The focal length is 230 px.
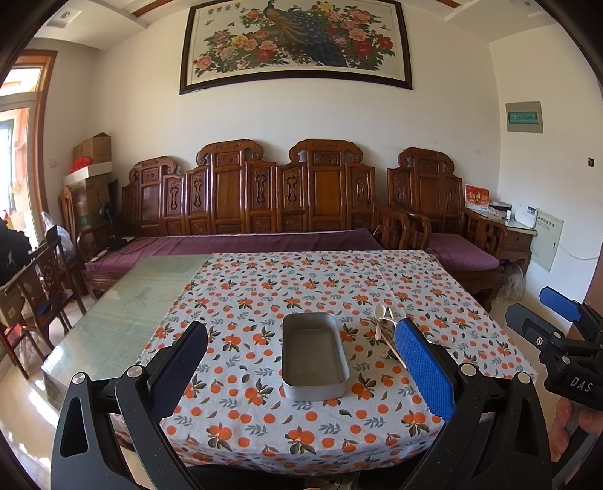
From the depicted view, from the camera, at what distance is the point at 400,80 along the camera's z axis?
1.272m

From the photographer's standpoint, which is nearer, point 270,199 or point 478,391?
point 478,391

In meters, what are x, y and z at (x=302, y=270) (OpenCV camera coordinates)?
(0.003, 0.050, 0.854)

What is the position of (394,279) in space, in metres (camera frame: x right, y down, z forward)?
(0.327, 0.082, 0.770)

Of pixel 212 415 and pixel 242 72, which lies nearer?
pixel 212 415

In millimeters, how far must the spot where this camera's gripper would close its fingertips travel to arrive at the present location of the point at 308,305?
535

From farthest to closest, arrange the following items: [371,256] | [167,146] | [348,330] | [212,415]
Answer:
1. [167,146]
2. [371,256]
3. [348,330]
4. [212,415]

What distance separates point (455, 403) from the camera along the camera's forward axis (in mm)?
54

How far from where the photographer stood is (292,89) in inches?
53.54

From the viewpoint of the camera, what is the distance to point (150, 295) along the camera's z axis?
678 millimetres

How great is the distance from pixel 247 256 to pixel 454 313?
81.6cm

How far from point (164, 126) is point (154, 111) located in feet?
0.664

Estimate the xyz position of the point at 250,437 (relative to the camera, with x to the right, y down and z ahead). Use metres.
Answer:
(-0.085, 0.305, 0.295)

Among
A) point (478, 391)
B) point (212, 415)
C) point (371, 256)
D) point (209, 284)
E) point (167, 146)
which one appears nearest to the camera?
point (478, 391)

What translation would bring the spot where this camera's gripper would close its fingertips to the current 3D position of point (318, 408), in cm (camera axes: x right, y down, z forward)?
(3.1, 24.1, 22.5)

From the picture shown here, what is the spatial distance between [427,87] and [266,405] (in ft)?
7.102

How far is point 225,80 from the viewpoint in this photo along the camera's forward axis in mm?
1295

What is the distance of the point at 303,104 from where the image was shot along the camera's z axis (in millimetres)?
1408

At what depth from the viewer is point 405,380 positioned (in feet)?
1.299

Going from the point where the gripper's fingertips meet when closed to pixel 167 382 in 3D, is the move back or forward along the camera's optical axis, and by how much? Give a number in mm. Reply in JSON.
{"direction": "back", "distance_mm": 61}

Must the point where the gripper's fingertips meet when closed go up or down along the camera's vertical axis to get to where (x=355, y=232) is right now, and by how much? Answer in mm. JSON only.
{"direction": "up", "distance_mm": 196}

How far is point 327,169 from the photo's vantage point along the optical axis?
1537mm

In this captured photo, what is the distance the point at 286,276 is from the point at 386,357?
1.480 ft

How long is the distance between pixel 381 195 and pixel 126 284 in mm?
1679

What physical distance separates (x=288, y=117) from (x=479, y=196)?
169.3 cm

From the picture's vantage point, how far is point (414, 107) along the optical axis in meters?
1.371

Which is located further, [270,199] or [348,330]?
[270,199]
